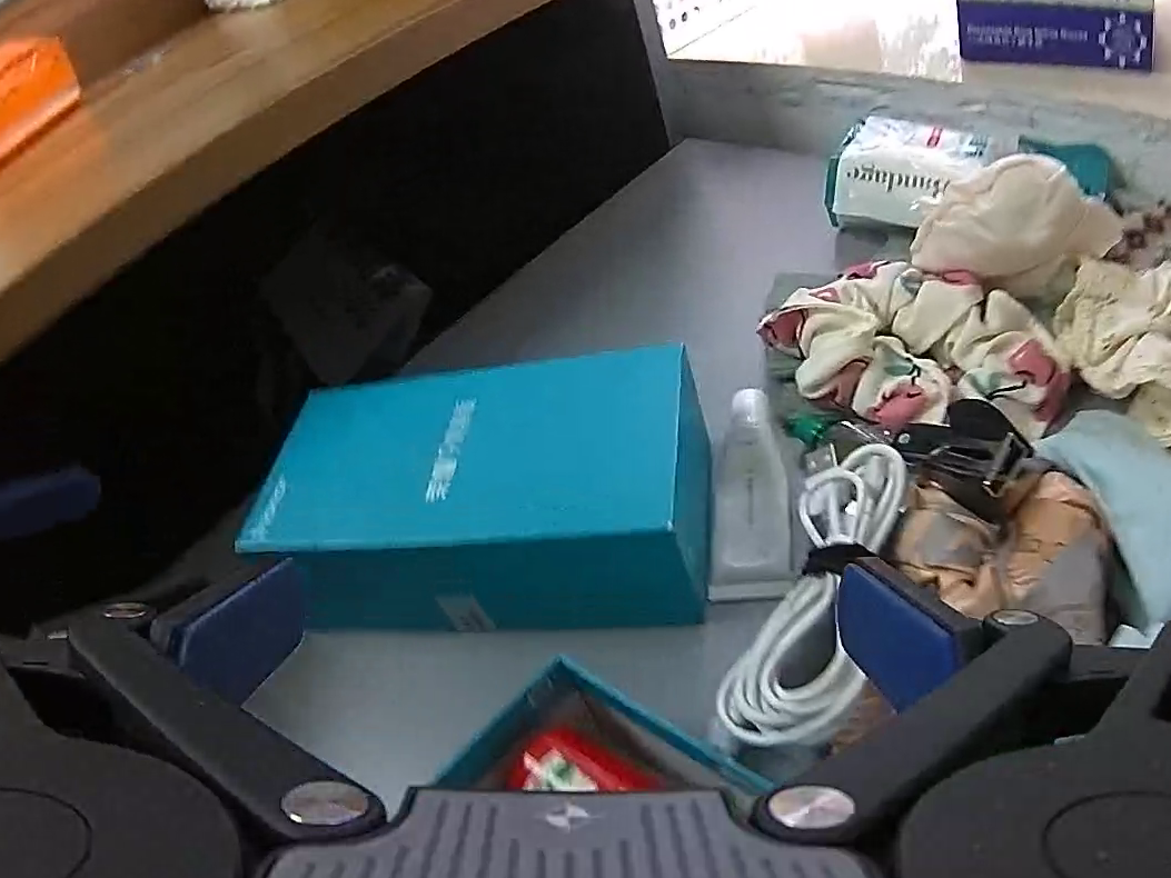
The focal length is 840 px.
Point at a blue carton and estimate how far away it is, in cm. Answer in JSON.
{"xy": [517, 497], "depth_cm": 26.8}
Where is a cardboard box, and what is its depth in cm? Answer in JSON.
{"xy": [561, 698], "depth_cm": 22.4}
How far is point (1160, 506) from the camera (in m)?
0.216
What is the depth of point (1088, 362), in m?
0.257
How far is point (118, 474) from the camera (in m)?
0.347
